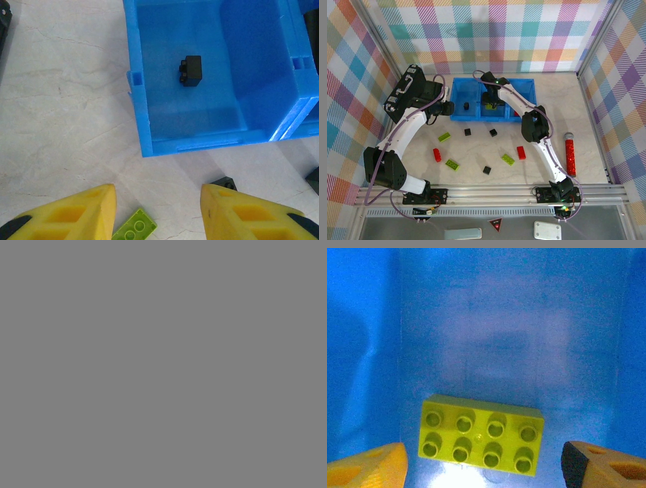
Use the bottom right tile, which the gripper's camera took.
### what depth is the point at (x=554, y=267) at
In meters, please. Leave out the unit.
0.126

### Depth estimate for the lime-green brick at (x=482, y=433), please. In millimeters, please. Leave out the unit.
117

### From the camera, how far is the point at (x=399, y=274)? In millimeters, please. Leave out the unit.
134

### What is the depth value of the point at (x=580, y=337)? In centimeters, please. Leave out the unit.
12.9

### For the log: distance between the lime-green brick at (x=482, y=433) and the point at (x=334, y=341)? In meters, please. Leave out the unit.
0.085

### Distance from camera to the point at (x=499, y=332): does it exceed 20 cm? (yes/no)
No.

